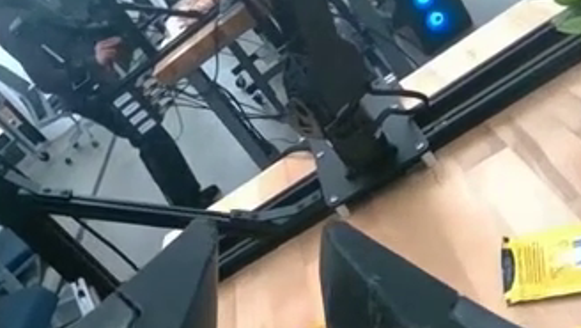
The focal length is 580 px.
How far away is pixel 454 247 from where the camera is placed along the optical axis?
525mm

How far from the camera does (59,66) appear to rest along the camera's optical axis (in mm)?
2009

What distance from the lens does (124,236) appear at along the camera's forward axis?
2.770ft

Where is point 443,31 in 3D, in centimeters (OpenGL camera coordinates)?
(68.2, 60.2, -270.0)

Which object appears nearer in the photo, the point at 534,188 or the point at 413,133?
the point at 534,188

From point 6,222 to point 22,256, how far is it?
186.8cm

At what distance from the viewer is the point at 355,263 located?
3.59 inches

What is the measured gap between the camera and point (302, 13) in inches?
20.53

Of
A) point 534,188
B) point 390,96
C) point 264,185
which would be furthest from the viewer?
point 264,185

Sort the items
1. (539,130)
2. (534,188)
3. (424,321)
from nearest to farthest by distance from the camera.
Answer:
(424,321) → (534,188) → (539,130)

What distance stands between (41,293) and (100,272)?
1.442 metres

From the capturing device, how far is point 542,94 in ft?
2.011

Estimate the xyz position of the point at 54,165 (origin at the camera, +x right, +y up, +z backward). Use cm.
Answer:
(-219.3, -1.7, -511.2)

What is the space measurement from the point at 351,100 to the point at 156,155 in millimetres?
1844

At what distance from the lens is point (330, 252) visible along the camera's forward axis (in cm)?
10.2

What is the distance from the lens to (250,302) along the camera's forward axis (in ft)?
2.100

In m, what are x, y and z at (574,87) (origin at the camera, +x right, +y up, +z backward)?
(0.271, 0.074, -0.591)

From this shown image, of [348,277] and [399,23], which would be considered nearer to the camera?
[348,277]

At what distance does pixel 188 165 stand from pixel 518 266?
2.271 metres

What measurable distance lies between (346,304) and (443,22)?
2761mm

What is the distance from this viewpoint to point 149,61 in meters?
2.081

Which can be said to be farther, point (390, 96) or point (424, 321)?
point (390, 96)

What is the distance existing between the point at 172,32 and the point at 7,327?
1.195m
